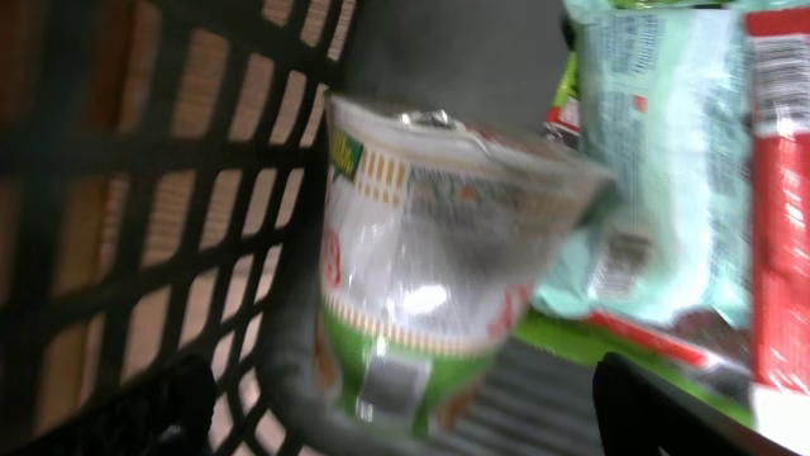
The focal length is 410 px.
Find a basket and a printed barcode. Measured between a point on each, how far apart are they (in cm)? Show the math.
Basket: pixel (165, 132), depth ≈ 9.4 cm
Printed barcode: pixel (780, 51), depth ≈ 12.9 cm
Offset across the image ≈ 17.7 cm
Depth offset = 12.9 - 9.4 = 3.5 cm
Distance = √(offset across the image² + depth offset²) = √(17.7² + 3.5²) = 18.0 cm
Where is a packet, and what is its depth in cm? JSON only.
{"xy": [460, 198], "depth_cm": 10.3}
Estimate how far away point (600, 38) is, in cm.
14.6
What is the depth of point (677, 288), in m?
0.14
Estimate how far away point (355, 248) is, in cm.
11.5
